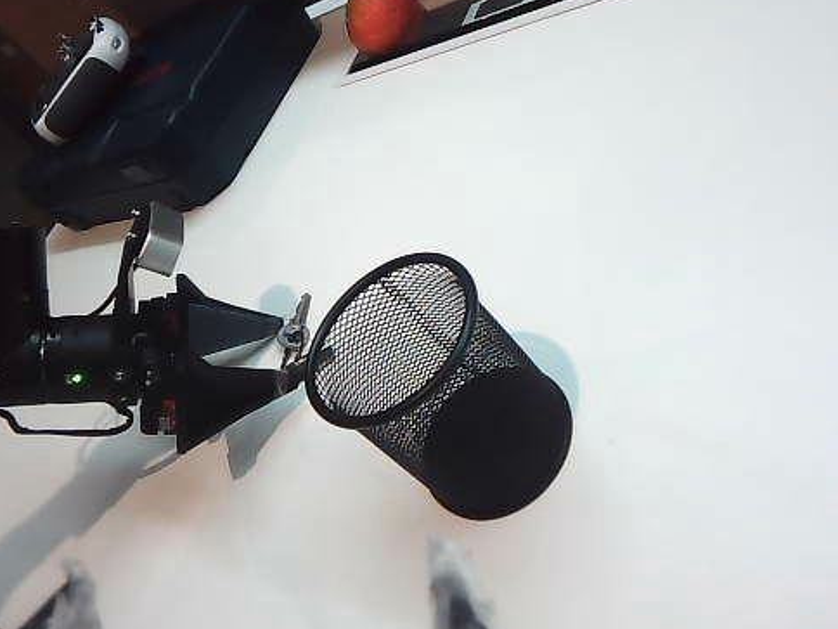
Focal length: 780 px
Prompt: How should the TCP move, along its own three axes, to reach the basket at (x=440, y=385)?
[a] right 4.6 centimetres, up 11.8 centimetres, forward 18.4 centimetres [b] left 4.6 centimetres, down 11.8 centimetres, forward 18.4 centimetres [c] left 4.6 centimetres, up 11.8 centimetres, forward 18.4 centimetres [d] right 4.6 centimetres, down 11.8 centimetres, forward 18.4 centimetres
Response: d

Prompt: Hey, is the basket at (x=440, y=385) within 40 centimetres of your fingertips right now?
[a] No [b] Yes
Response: b

